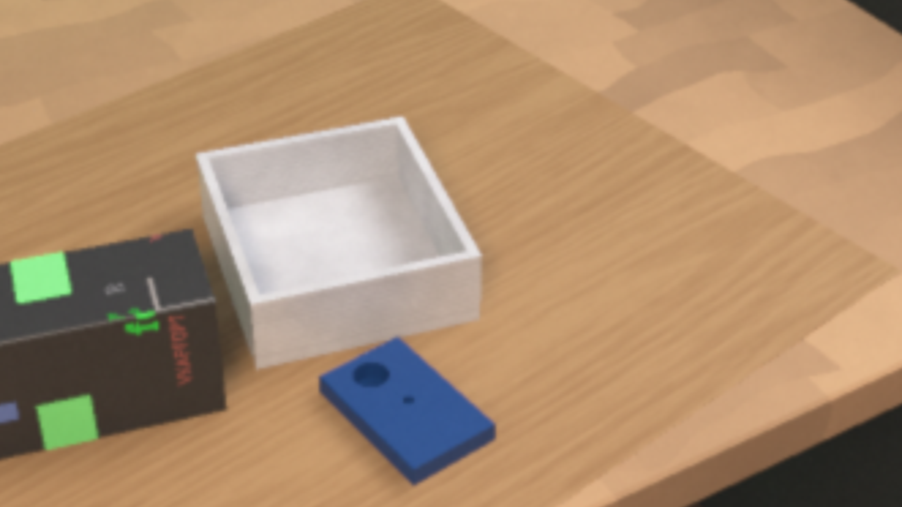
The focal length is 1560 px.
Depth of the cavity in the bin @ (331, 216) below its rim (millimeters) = 34
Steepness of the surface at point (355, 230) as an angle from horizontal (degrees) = 0
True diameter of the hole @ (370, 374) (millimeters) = 17
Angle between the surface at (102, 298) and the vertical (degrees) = 90
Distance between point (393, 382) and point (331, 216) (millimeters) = 135
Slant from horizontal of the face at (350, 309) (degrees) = 90
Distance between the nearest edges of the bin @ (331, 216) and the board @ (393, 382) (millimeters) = 10
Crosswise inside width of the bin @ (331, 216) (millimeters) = 99
